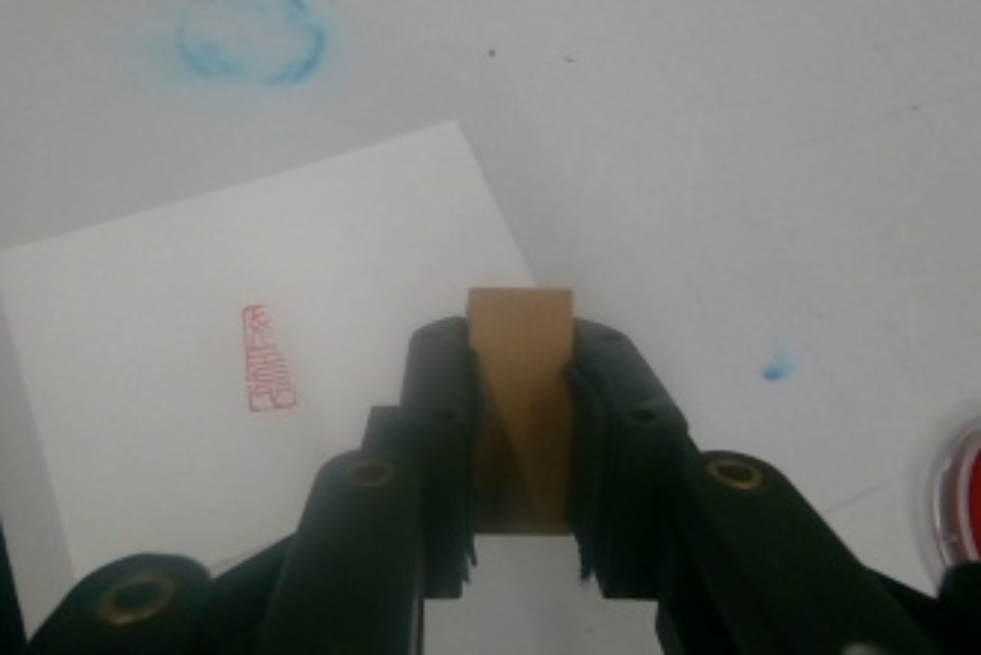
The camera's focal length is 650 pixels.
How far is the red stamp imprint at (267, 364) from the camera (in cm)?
19.5
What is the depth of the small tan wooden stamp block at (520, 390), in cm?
9.6
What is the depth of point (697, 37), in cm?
24.9
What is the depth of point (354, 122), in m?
0.214
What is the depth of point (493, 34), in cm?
23.4
